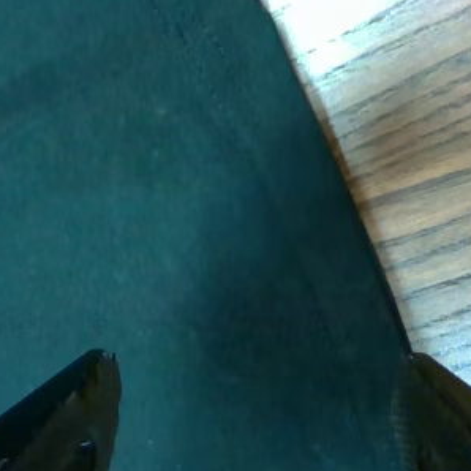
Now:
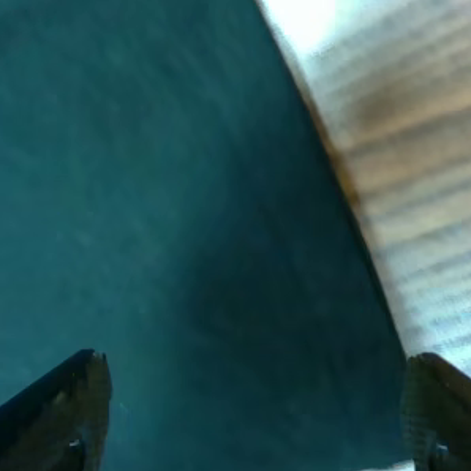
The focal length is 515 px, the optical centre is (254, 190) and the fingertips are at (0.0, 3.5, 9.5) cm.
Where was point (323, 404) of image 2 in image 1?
[346, 445]
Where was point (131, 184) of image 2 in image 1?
[168, 226]
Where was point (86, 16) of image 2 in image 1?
[130, 70]
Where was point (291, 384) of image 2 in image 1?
[315, 424]
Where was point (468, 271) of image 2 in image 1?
out of view
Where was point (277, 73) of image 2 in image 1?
[308, 126]
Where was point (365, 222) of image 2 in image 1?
[390, 267]
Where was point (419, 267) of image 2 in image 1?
[442, 313]
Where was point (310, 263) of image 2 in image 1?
[336, 306]
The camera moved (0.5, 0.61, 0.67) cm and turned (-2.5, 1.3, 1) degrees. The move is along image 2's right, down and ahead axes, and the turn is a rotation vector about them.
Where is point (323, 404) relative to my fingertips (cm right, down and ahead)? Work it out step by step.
In image 1: (346, 445)
Lens distortion: small
With the camera's turn undone = (346, 445) rotated by (2.5, -1.3, -1) degrees = (336, 415)
Shift in x = 336 - 323 = 13 px
Pixels from centre = 336 - 254 = 82 px
Depth = (focal length · move right - pixels from centre · move ahead) / shift = (515 · 0.5 - 82 · 0.67) / 13 = (257.5 - 54.94) / 13 = 202.56 / 13 = 15.6 cm
Right of the camera = (x - centre x) · depth / focal length = (323 - 254) · 15.6 / 515 = 2.1 cm
Down from the camera = (y - centre y) · depth / focal length = (404 - 190) · 15.6 / 515 = 6.5 cm
From the fingertips = (right, down, depth) - fingertips = (2.1, 6.5, 15.6) - (0.0, 3.5, 9.5) = (2.1, 3.0, 6.1) cm
Would closing now pinch that exact spot? no
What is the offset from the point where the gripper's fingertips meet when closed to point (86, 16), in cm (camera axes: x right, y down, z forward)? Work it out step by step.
In image 1: (130, 70)
Lens distortion: small
With the camera's turn undone = (130, 70) rotated by (2.5, -1.3, -1) degrees = (114, 48)
Shift in y = 48 - 16 = 32 px
Pixels from centre = 48 - 190 = -142 px
Depth = (focal length · move down - pixels from centre · move ahead) / shift = (515 · 0.61 - (-142) · 0.67) / 32 = (314.15 - (-95.14)) / 32 = 409.29 / 32 = 12.8 cm
Right of the camera = (x - centre x) · depth / focal length = (86 - 254) · 12.8 / 515 = -4.2 cm
Down from the camera = (y - centre y) · depth / focal length = (16 - 190) · 12.8 / 515 = -4.3 cm
From the fingertips = (right, down, depth) - fingertips = (-4.2, -4.3, 12.8) - (0.0, 3.5, 9.5) = (-4.2, -7.8, 3.3) cm
Would closing now pinch that exact spot? no
